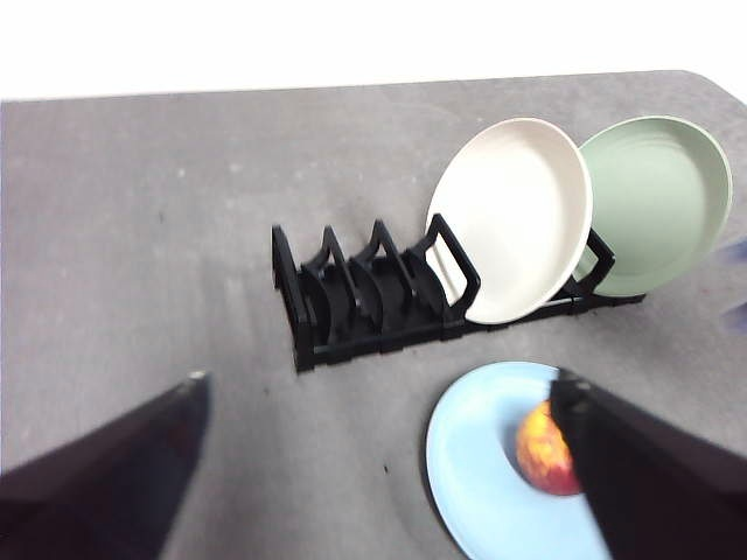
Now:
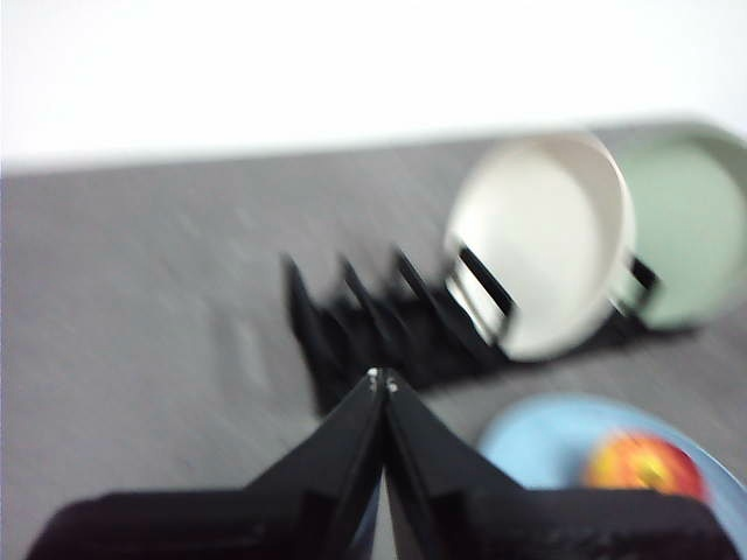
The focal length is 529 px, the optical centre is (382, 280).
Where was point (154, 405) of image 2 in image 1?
[151, 352]
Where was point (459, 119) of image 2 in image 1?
[451, 63]
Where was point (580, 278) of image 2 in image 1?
[541, 258]
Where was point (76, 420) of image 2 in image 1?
[81, 364]
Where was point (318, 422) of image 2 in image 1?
[296, 377]
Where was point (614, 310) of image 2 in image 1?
[569, 278]
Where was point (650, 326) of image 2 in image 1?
[600, 293]
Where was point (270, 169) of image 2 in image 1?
[258, 110]
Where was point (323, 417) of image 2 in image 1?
[303, 370]
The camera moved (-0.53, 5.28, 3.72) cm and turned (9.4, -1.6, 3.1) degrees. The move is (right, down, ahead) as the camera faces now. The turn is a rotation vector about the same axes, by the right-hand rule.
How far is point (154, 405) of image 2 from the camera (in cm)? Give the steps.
Match in image 1: (151, 352)
Lens distortion: small
With the camera's turn undone = (151, 352) rotated by (-9.4, 1.6, -3.1) degrees = (167, 454)
Shift in y = 454 − 405 = 49 px
Pixels from centre = 454 − 280 = 174 px
Depth = (focal length × move down − pixels from centre × move ahead) ÷ shift = (529 × 5.28 − 174 × 3.72) ÷ 49 = (2793.12 − 647.28) ÷ 49 = 2145.84 ÷ 49 = 43.8 cm
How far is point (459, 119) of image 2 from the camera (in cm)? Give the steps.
Match in image 1: (451, 63)
Lens distortion: small
With the camera's turn undone = (451, 63) rotated by (-9.4, 1.6, -3.1) degrees = (453, 155)
Shift in y = 155 − 119 = 36 px
Pixels from centre = 155 − 280 = -125 px
Depth = (focal length × move down − pixels from centre × move ahead) ÷ shift = (529 × 5.28 − (-125) × 3.72) ÷ 36 = (2793.12 − (-465)) ÷ 36 = 3258.12 ÷ 36 = 90.5 cm
